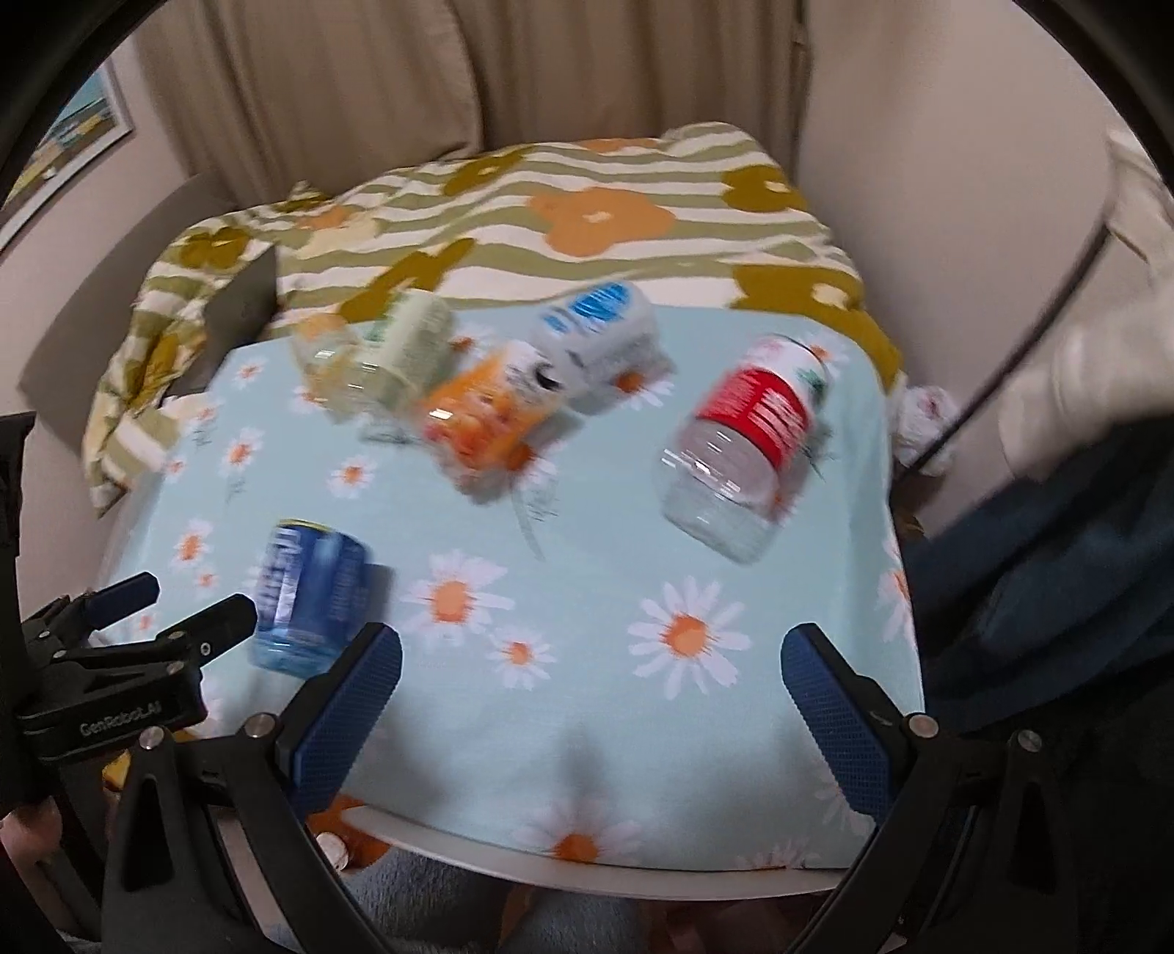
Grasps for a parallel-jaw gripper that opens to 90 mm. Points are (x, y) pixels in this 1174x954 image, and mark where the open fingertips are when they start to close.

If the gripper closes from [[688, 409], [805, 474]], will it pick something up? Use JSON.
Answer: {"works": true}

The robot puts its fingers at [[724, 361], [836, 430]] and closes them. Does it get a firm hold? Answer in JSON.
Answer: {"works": true}

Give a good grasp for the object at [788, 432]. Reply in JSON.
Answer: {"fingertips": [[694, 399], [811, 467]]}

